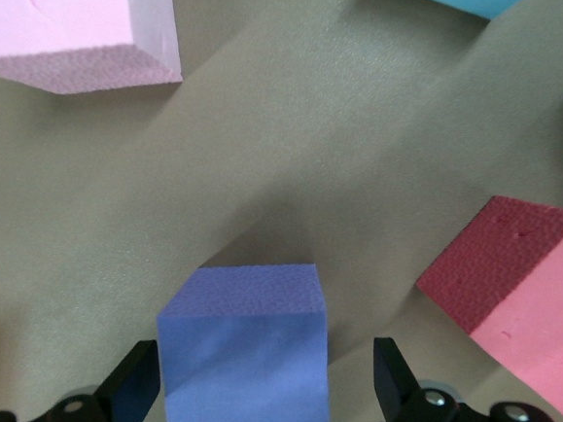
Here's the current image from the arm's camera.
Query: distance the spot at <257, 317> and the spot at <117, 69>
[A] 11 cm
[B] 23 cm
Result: A
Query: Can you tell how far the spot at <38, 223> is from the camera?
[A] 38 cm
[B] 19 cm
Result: B
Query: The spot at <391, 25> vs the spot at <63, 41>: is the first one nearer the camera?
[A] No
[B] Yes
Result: A
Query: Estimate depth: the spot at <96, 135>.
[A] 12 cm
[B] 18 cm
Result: B
